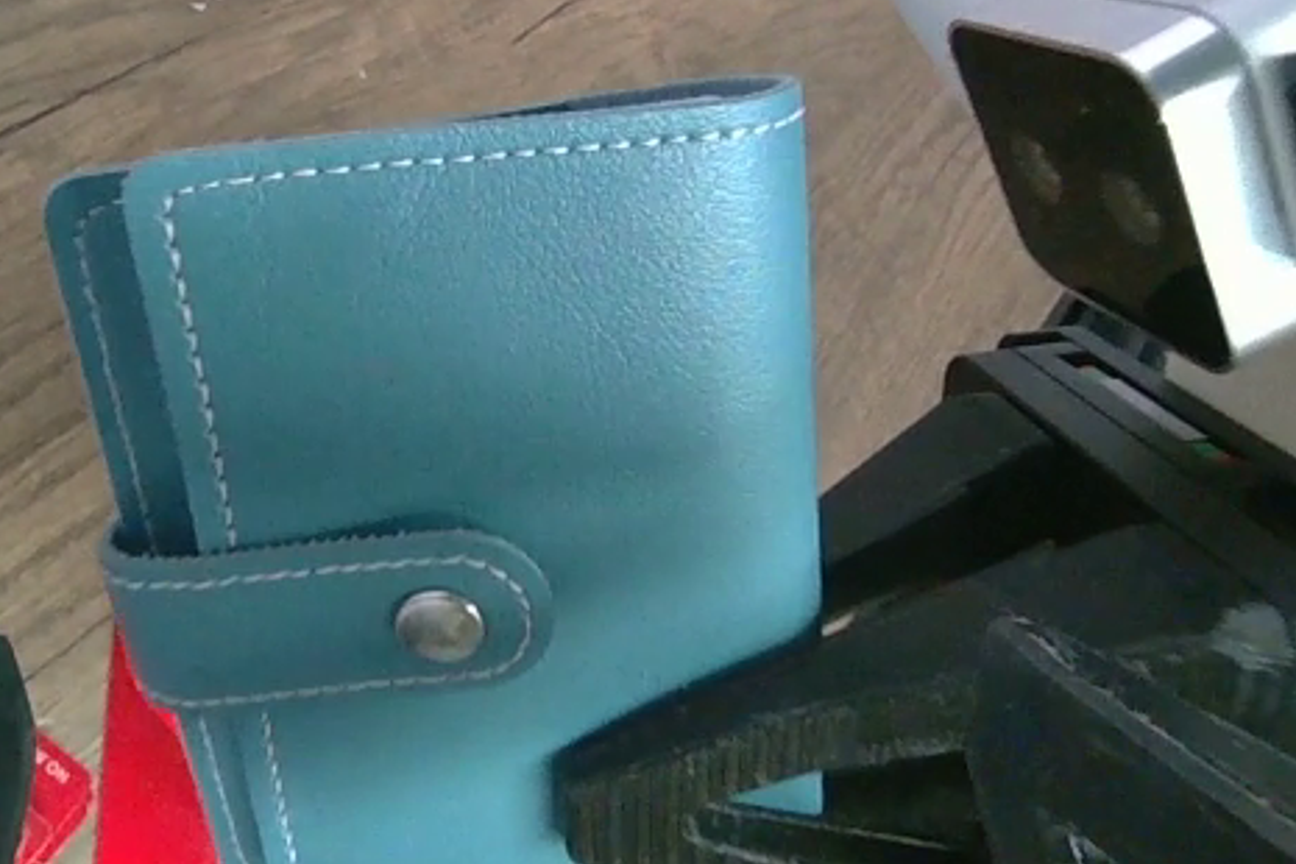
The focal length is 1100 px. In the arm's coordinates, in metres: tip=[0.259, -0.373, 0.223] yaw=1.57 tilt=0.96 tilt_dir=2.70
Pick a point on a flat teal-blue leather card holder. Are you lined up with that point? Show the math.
Flat teal-blue leather card holder: at (483, 405)
Going straight down, the gripper lands at: (341, 712)
Offset right in the image ≈ 0.003 m
Offset up in the image ≈ 0.029 m
Image right, in the arm's axes = (cos(yaw), sin(yaw)) = (cos(1.57), sin(1.57)) = (0.001, 1.000)
Image up, in the arm's axes = (-sin(yaw), cos(yaw)) = (-1.000, 0.001)
Move = offset right × image right + offset up × image up = 0.003 × (0.001, 1.000) + 0.029 × (-1.000, 0.001) = (-0.029, 0.003) m
New position = tip + move = (0.259, -0.373) + (-0.029, 0.003) = (0.230, -0.370) m
Length of the move = √((-0.029)² + 0.003²) = 0.029 m
Lined up (within 0.02 m)? 0.029 ≥ 0.02, so no
